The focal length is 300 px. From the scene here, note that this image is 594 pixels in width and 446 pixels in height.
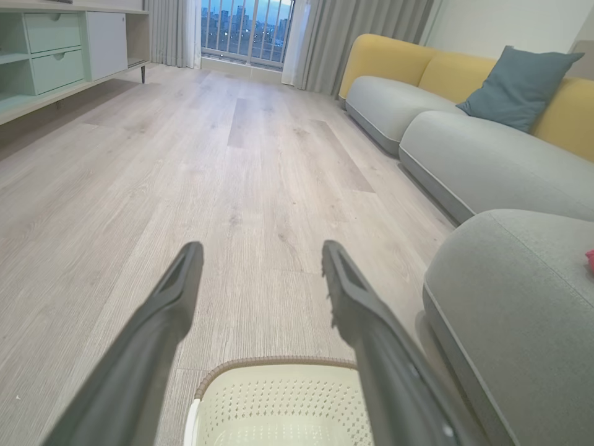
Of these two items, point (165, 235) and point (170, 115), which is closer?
point (165, 235)

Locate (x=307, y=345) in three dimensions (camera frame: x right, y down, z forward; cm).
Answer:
(2.2, 27.0, 67.9)

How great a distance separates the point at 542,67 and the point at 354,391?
6.213ft

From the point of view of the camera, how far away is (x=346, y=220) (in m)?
1.177

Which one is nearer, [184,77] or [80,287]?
[80,287]

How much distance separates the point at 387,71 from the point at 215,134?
73.61 inches

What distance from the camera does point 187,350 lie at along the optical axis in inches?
23.37

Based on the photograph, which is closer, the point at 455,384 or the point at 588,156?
the point at 455,384

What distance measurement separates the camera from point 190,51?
3122 millimetres

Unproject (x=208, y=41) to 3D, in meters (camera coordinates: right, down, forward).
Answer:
(-1.015, -2.085, 3.314)

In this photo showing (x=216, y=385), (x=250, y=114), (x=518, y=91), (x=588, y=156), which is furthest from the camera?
(x=250, y=114)

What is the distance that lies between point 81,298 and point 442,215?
1.380 meters

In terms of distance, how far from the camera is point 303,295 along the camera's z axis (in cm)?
80.0

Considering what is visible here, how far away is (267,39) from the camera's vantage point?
3.400m

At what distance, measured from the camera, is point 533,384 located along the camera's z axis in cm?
46.4

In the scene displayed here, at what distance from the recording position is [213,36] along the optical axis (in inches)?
129.74

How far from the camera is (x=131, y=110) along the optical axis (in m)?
1.697

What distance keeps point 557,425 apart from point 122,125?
5.946 feet

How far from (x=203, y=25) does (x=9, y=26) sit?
9.129 ft

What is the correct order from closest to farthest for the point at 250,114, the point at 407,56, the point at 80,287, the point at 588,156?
1. the point at 80,287
2. the point at 588,156
3. the point at 250,114
4. the point at 407,56

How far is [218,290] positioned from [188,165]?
71.3cm

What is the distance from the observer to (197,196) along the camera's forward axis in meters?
1.080

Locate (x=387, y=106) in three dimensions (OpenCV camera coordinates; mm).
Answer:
(580, -755, 1985)
